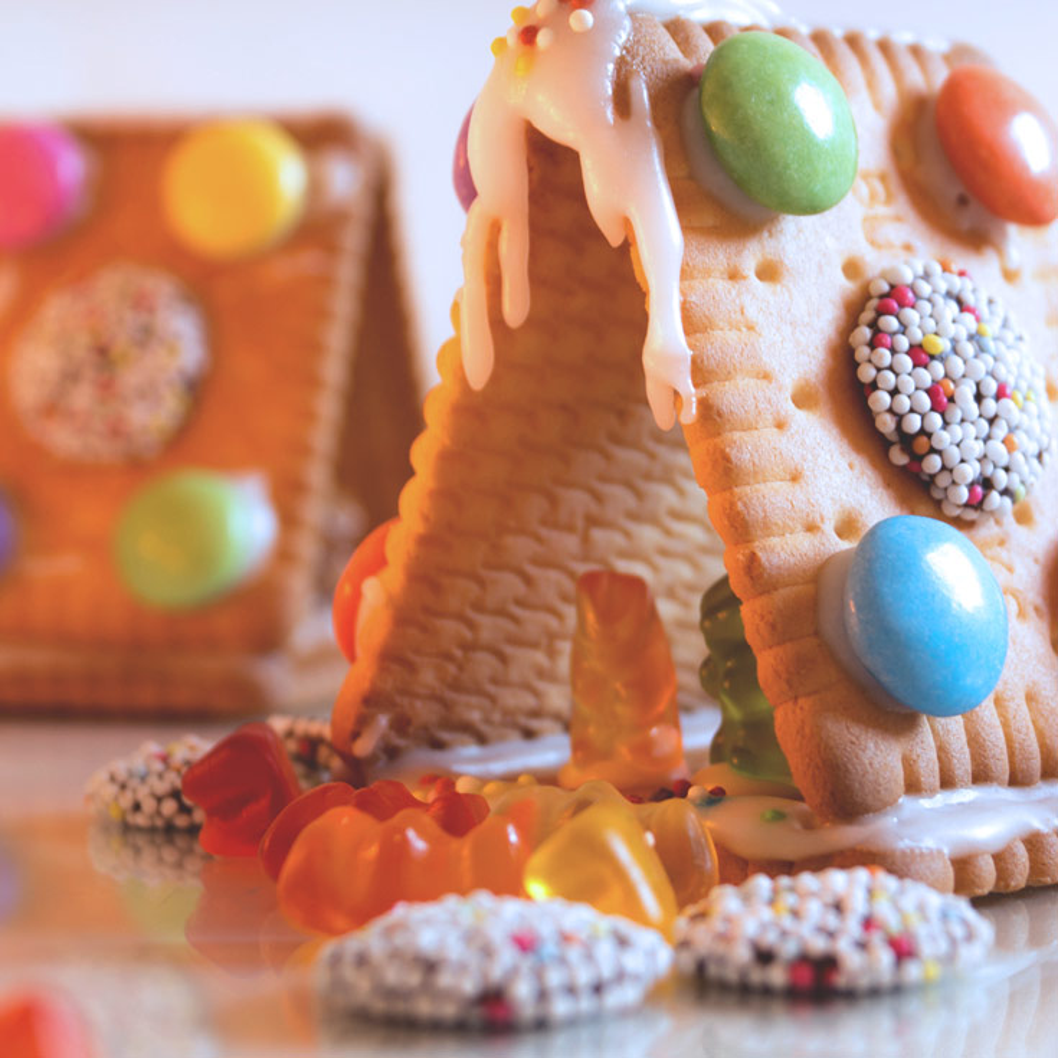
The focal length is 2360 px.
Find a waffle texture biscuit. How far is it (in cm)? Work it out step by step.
Pixel: (529, 507)
Edge pixels: (455, 744), (572, 153)
Size in pixels = √((572 − 455)² + (744 − 153)²) = 602 px
Physical size ≈ 5.5 cm
Depth = focal length × physical size ÷ size in pixels = 2360 × 5.5 ÷ 602 = 21.6 cm
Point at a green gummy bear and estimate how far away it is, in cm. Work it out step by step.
Pixel: (737, 691)
Edge pixels: (713, 585), (759, 778)
Size in pixels = √((759 − 713)² + (778 − 585)²) = 198 px
Physical size ≈ 1.7 cm
Depth = focal length × physical size ÷ size in pixels = 2360 × 1.7 ÷ 198 = 20.3 cm
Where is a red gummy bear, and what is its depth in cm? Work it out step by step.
Pixel: (241, 789)
Edge pixels: (215, 855), (267, 724)
Size in pixels = √((267 − 215)² + (855 − 724)²) = 141 px
Physical size ≈ 1.3 cm
Depth = focal length × physical size ÷ size in pixels = 2360 × 1.3 ÷ 141 = 21.8 cm
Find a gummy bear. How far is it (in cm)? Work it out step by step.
Pixel: (622, 688)
Edge pixels: (611, 570), (631, 789)
Size in pixels = √((631 − 611)² + (789 − 570)²) = 220 px
Physical size ≈ 2.0 cm
Depth = focal length × physical size ÷ size in pixels = 2360 × 2.0 ÷ 220 = 21.5 cm
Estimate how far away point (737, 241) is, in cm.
19.3
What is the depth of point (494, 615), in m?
0.221
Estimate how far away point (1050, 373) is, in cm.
21.0
